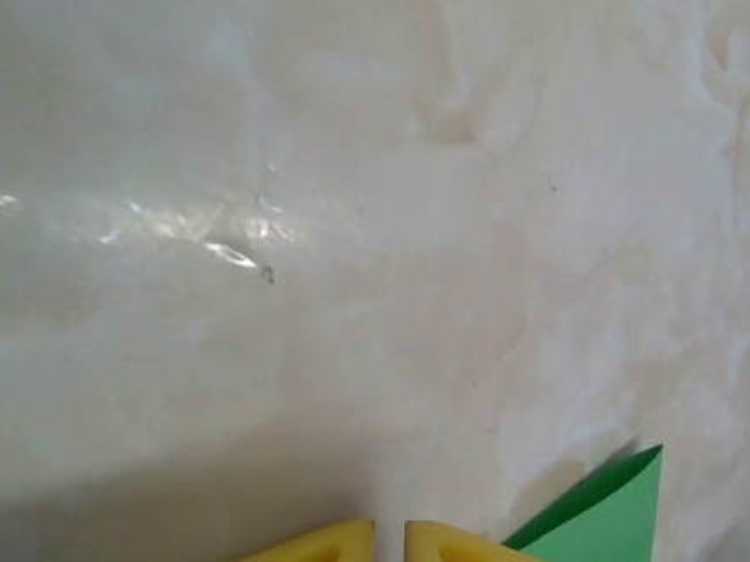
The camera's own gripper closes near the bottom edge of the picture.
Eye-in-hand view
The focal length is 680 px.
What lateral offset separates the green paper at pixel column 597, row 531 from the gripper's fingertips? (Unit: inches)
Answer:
It's 1.7 inches right.
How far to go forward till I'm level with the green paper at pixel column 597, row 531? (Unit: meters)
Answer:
Roughly 0.035 meters ahead of the tips.
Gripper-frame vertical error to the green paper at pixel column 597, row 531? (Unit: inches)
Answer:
Shift 1.2 inches down.
